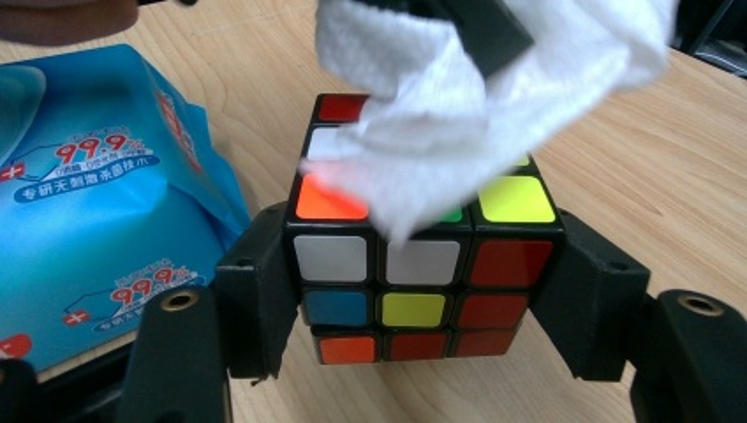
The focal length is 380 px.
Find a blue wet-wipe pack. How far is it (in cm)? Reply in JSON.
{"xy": [125, 215], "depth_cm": 12.0}
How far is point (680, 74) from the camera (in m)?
0.301
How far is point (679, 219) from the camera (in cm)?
20.4
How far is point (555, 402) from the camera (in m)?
0.144
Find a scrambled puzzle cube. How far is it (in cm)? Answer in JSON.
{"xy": [423, 300], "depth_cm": 7.9}
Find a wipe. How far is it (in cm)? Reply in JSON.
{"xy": [451, 124], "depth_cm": 7.4}
